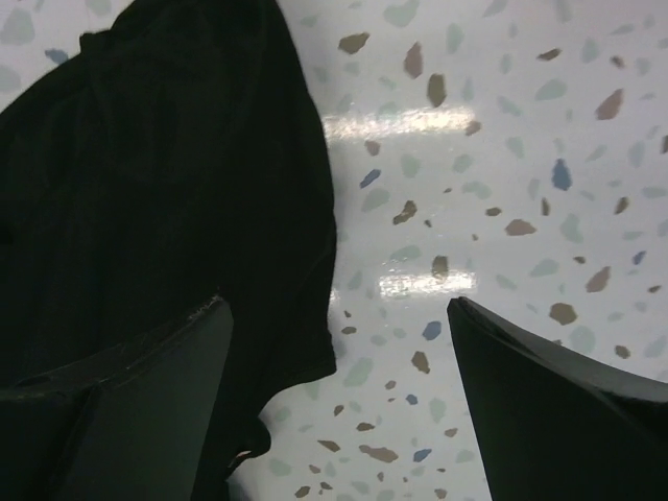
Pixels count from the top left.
In gripper-forward terms, how far away is the black cloth @ [165, 177] from the tips? Reply in plain English. -> The approach depth from the fingertips to the black cloth @ [165, 177] is about 9.3 cm.
Relative to the TCP, is the black cloth @ [165, 177] off to the right? -> no
